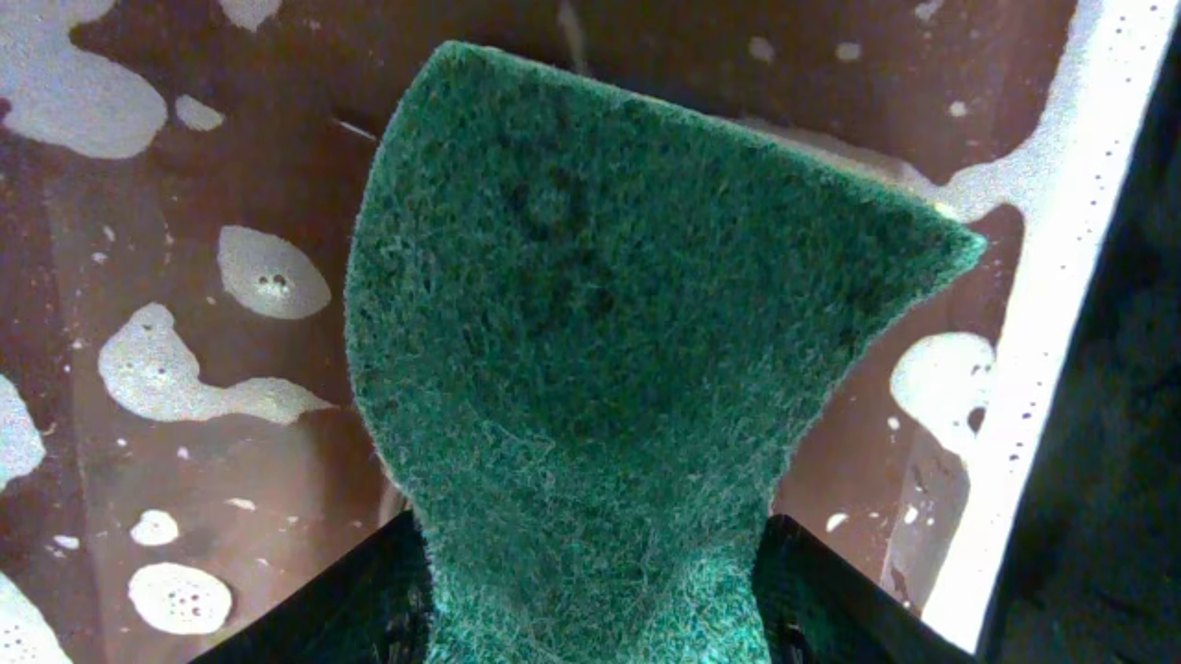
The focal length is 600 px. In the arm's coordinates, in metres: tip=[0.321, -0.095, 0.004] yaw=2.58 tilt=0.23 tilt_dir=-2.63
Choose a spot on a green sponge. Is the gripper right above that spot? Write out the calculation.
Green sponge: at (609, 316)
Spot straight below the gripper: (584, 522)
Error right in the image ~ 0.002 m
Error up in the image ~ 0.040 m
Image right, in the arm's axes = (cos(yaw), sin(yaw)) = (cos(2.58), sin(2.58)) = (-0.846, 0.533)
Image up, in the arm's axes = (-sin(yaw), cos(yaw)) = (-0.533, -0.846)
Move = error right * image right + error up * image up = 0.002 * (-0.846, 0.533) + 0.040 * (-0.533, -0.846) = (-0.023, -0.033) m
Goal = tip + move = (0.321, -0.095) + (-0.023, -0.033) = (0.298, -0.128) m
Length of the move = sqrt((-0.023)**2 + (-0.033)**2) = 0.040 m
Lined up (within 0.02 m)? 0.040 >= 0.02, so no
